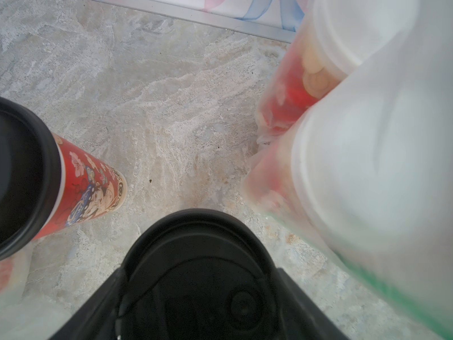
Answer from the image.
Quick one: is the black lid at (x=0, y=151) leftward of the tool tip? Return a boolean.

True

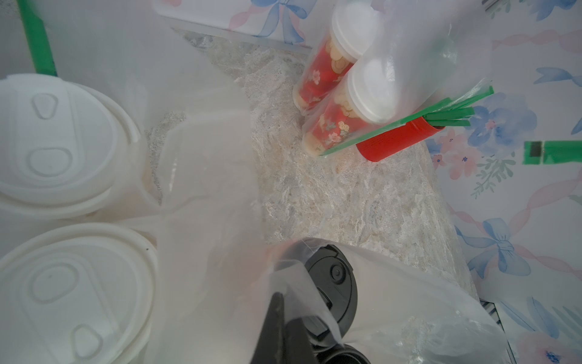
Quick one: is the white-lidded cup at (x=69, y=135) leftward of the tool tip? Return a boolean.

True

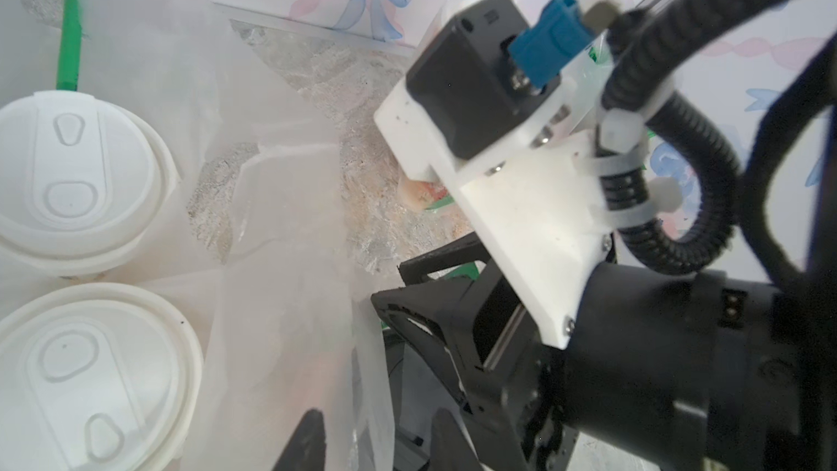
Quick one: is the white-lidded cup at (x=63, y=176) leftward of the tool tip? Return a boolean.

True

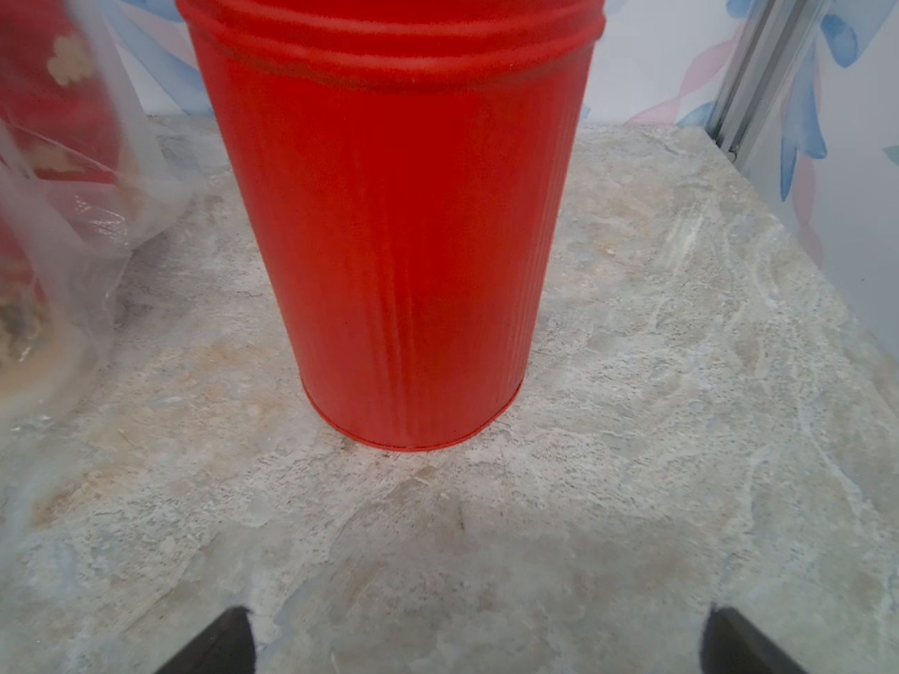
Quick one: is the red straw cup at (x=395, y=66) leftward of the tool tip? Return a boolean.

True

